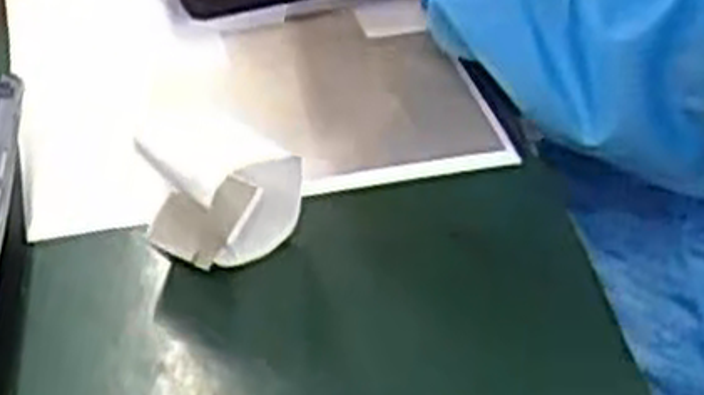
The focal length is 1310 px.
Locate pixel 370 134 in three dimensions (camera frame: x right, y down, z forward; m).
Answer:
(0.009, -0.032, 0.681)

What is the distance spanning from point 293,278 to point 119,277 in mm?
79

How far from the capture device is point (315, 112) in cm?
68.6

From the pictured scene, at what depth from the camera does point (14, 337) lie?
543mm

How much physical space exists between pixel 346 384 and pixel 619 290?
312mm

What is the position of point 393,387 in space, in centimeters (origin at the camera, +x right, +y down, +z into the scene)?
(1.7, 8.0, 56.1)

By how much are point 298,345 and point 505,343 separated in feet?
0.298

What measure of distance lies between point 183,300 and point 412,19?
0.263 m

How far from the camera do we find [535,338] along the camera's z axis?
592 millimetres

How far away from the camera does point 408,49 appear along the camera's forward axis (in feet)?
2.487

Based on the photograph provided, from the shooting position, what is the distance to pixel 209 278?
0.593 metres

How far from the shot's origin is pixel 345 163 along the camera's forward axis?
26.03 inches

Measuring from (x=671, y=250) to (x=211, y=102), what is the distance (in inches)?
12.22

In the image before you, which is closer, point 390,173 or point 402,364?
point 402,364

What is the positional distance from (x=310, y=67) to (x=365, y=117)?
5.5 centimetres

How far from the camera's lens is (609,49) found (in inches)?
26.74

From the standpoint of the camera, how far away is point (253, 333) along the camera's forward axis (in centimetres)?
57.3

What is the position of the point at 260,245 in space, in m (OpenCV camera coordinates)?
(-0.043, 0.022, 0.616)

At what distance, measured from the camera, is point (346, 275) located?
0.610 meters

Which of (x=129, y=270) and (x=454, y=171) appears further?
(x=454, y=171)
